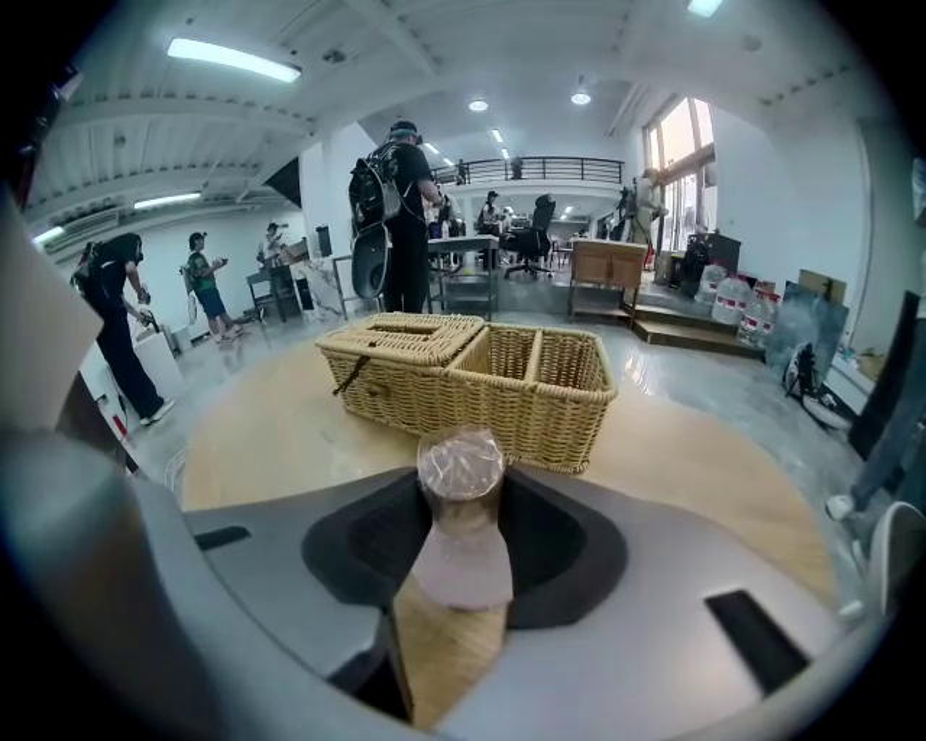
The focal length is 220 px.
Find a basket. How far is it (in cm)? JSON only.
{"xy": [541, 387], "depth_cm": 15.5}
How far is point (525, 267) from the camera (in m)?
2.878
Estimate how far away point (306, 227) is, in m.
2.766
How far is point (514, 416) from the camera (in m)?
0.177
